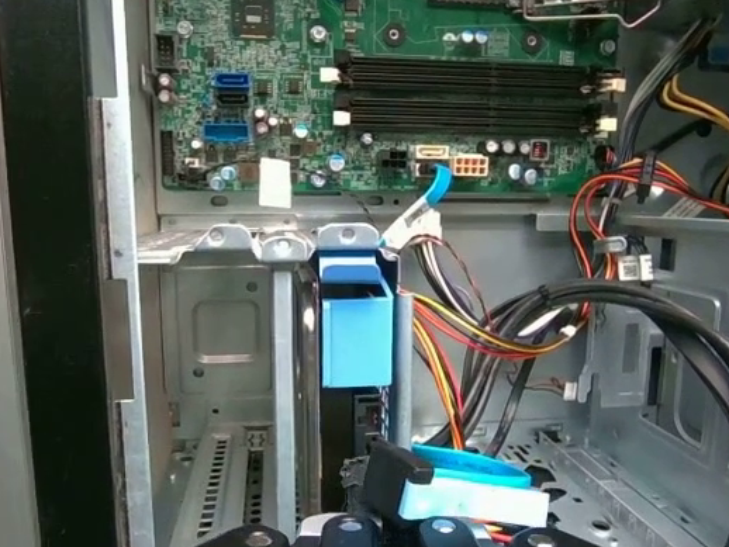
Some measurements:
[request] When you look at this photo, can you tell me which of the two, the point at (441, 544) or the point at (55, 466), is positioned farther away from the camera that took it?
[reply] point at (55, 466)
[request] Distance between the point at (719, 452) and the disk @ (355, 333) please
Use centimetres. Just the number.
[reply] 18.7
[request] Which object, the point at (40, 279) or the point at (283, 97), has more distance to the camera?
[reply] point at (283, 97)
[request] From where this photo was taken, how far away is the disk @ (355, 333)? Use centimetres. Just the number.
[reply] 16.3
[request] Is the distance from the camera to the point at (109, 71) smaller than the distance from the camera to the point at (339, 456)? (yes/no)
[reply] yes
[request] How far off is the point at (719, 452) from whoever took this picture? Use centimetres. Just the number.
[reply] 24.4
